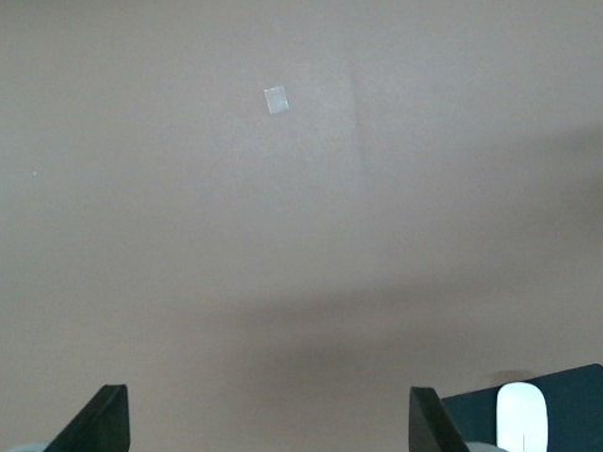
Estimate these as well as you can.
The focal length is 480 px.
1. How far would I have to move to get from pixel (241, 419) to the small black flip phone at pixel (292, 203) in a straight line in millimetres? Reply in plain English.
No small black flip phone in view, so I can't say.
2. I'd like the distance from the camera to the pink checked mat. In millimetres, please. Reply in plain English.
I can't tell, because I don't see any pink checked mat.
